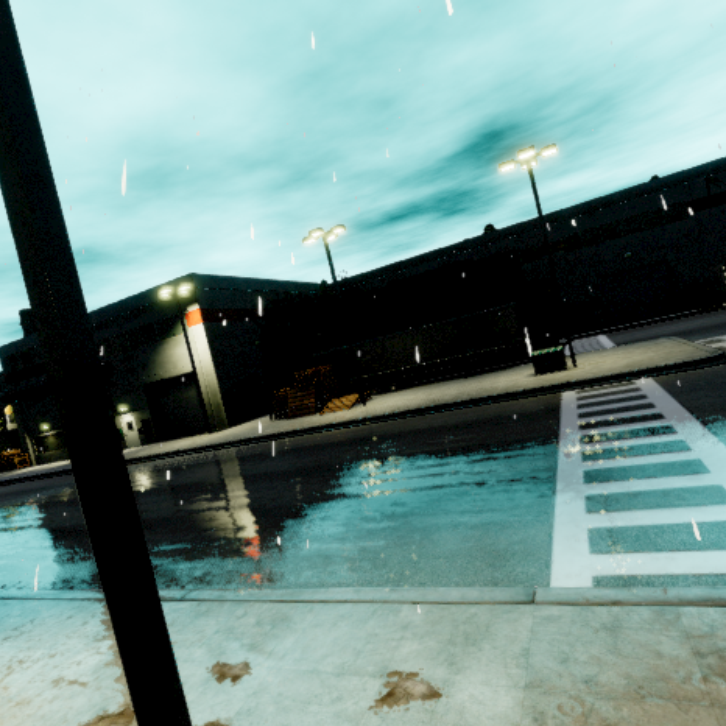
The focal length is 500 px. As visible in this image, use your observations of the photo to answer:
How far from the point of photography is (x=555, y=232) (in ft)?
149

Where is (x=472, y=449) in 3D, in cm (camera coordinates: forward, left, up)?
(1364, -290, -237)

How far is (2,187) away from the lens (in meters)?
2.30

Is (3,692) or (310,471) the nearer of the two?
(3,692)

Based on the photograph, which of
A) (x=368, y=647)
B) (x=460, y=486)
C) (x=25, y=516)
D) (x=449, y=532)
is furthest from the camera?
(x=25, y=516)

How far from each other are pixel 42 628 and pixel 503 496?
8.04 meters

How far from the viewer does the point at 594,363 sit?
923 inches

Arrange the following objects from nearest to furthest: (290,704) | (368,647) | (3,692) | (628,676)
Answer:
1. (628,676)
2. (290,704)
3. (368,647)
4. (3,692)

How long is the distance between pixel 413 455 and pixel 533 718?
1064 centimetres

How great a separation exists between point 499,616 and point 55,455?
150 ft

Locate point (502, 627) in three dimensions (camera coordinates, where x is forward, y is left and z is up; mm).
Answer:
(5022, -1365, -2640)

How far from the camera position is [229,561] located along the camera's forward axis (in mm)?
9109

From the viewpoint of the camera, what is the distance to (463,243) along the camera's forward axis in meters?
48.2

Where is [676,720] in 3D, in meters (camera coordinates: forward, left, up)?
(3.57, -2.15, -2.48)

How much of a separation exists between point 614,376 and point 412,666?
55.8ft

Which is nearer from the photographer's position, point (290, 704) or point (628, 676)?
point (628, 676)

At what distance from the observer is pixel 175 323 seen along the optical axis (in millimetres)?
34562

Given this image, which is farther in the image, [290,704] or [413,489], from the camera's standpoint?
[413,489]

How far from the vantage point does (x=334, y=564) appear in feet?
26.3

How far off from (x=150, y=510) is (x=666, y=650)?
14.2 m

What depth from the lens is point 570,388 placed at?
63.5ft

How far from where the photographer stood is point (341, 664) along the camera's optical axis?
490 centimetres

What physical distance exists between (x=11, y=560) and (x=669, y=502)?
15.2 meters
